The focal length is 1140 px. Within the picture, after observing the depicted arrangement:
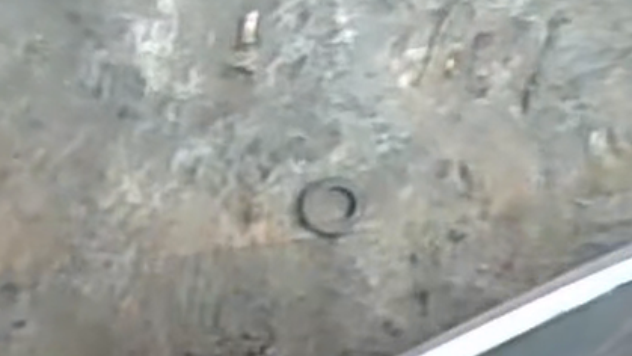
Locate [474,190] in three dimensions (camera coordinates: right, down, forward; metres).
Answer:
(0.108, 0.009, 0.770)

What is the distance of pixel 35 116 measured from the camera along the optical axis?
2.879 ft

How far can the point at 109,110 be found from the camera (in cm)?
86.8

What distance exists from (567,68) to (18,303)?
41.2cm

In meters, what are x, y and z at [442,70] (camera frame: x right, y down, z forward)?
(0.094, -0.080, 0.842)

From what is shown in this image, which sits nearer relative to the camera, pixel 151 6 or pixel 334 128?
pixel 334 128

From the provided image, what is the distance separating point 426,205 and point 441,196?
0.040ft

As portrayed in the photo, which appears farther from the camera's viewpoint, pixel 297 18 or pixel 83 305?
pixel 297 18

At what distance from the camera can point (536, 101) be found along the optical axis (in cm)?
80.2

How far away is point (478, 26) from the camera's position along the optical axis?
2.809 ft

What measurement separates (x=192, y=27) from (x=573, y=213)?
0.342 meters

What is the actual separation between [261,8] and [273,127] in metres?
0.128

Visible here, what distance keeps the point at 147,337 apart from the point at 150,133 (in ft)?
0.523

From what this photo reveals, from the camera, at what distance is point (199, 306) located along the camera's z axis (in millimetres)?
770

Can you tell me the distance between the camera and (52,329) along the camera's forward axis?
0.778 metres

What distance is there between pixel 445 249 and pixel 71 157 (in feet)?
0.934

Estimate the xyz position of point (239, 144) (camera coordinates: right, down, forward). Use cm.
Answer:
(-5.4, -2.4, 82.7)

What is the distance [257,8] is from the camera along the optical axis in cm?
90.9

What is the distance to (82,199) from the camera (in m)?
0.829

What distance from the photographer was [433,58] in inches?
33.41
